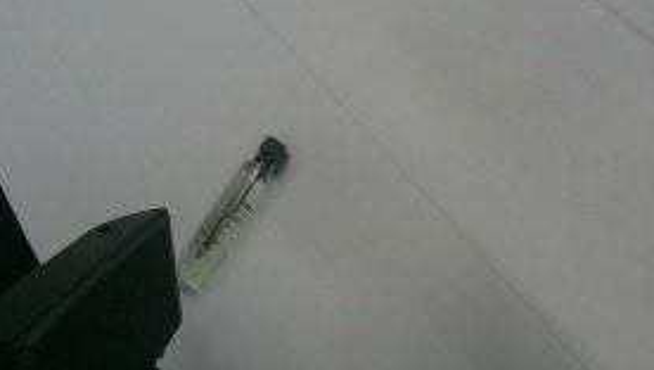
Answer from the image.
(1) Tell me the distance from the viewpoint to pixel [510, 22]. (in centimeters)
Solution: About 17.6cm
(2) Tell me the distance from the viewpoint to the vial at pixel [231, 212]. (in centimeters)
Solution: About 16.2cm
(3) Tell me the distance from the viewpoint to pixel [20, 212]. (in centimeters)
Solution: About 18.5cm
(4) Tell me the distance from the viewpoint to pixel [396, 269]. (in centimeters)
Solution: About 15.1cm
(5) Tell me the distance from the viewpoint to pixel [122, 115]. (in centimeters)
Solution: About 19.3cm
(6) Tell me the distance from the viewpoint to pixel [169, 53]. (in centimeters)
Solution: About 20.0cm
